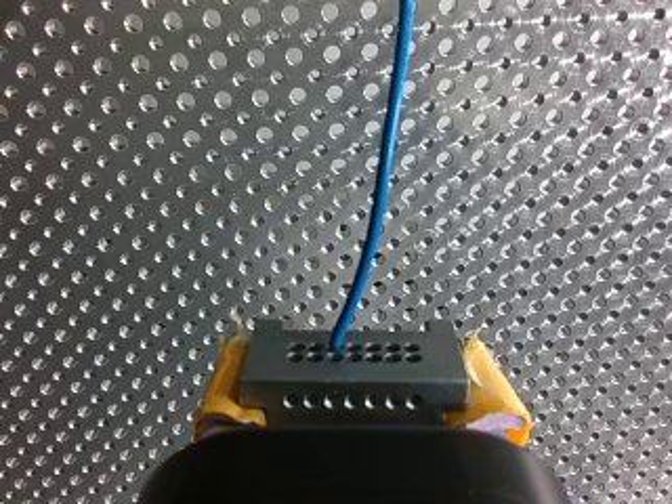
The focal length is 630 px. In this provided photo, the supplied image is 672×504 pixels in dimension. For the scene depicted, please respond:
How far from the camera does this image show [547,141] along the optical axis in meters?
0.357

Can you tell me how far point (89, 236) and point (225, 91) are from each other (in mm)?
120

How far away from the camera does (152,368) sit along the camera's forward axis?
1.372ft

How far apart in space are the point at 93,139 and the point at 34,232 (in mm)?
69

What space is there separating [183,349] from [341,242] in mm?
126

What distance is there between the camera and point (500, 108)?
0.349 meters

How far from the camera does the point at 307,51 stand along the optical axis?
33.5 cm

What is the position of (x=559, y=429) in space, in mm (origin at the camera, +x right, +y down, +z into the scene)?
(158, 126, 444)

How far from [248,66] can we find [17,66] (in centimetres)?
11.9

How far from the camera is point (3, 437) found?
44.1cm

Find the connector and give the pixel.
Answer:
(355, 368)

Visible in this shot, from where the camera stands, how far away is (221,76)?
33.9 cm

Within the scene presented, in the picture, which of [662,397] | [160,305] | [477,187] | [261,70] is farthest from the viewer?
[662,397]

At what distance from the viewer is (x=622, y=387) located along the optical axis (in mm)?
430

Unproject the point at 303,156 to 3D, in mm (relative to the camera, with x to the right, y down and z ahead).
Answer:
(-18, -54, 357)

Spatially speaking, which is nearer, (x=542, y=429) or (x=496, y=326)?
(x=496, y=326)

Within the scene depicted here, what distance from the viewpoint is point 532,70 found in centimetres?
34.1

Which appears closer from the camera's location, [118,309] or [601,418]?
[118,309]
